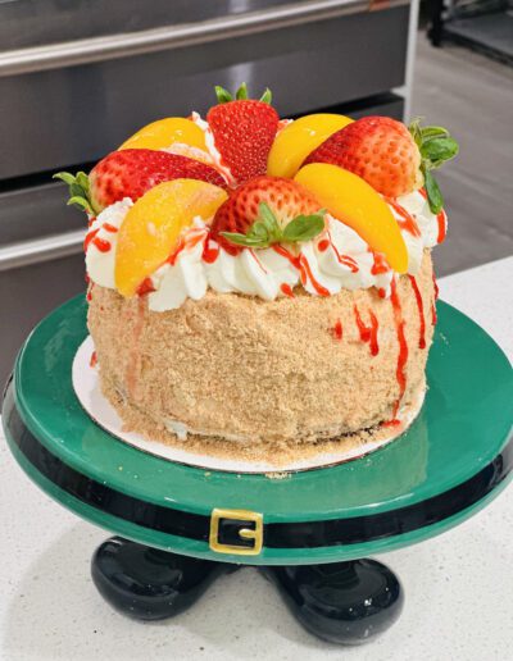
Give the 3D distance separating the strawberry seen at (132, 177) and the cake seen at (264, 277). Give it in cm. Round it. ~9 centimeters
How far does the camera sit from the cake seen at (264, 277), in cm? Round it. ~78 centimeters
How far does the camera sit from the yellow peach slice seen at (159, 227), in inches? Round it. ~31 inches
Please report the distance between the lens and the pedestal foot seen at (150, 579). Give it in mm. ~891 millimeters
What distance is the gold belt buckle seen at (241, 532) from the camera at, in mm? ~766 millimeters
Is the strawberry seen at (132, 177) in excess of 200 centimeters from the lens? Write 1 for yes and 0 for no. 0
